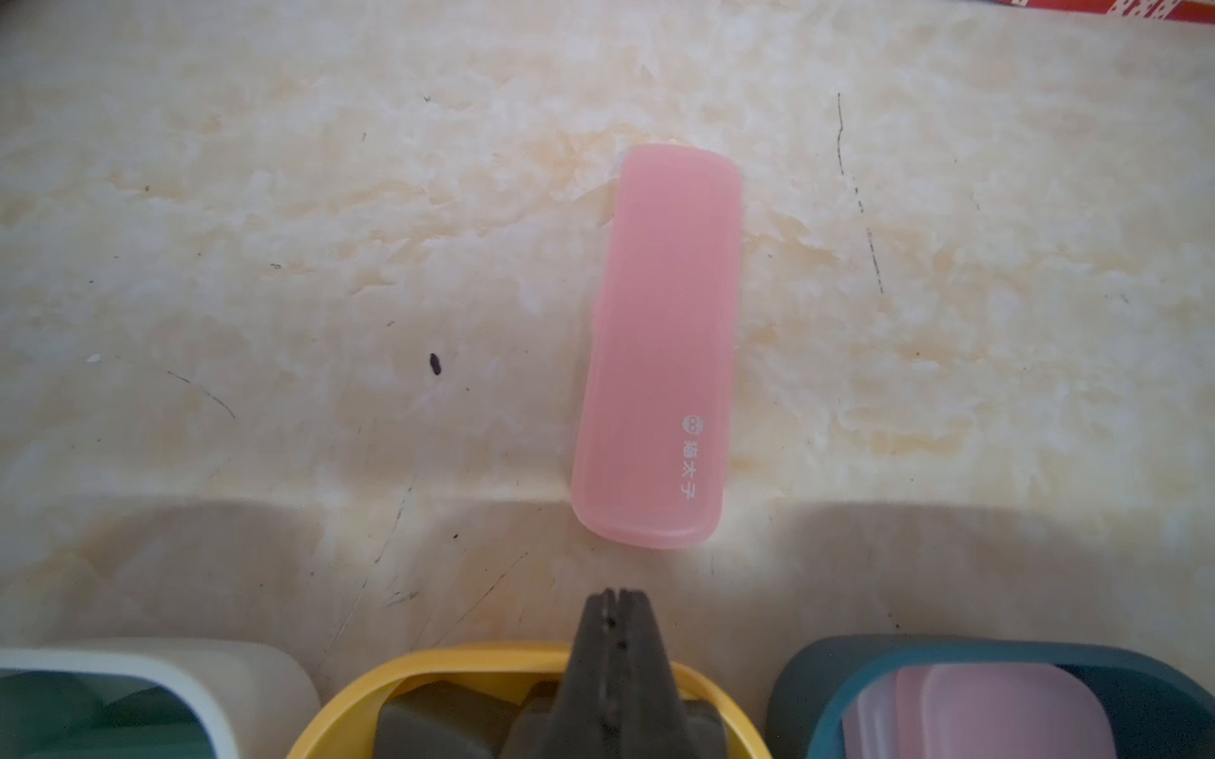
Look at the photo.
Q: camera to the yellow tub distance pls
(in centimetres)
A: 13.7
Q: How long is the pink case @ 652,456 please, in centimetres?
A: 21.5
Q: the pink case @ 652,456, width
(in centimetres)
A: 7.5
